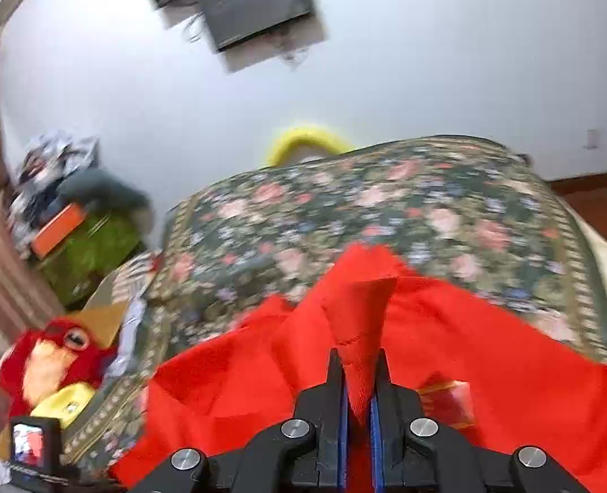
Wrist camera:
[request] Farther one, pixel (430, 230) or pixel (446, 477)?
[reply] pixel (430, 230)
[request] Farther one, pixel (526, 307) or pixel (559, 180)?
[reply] pixel (559, 180)
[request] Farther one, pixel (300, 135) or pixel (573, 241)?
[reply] pixel (300, 135)
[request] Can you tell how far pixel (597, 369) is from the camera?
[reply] 21.2 centimetres
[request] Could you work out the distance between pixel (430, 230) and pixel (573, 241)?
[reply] 21.7 centimetres
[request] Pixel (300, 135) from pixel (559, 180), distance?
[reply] 116.9 centimetres
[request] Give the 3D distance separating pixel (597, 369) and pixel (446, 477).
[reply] 28.8 centimetres
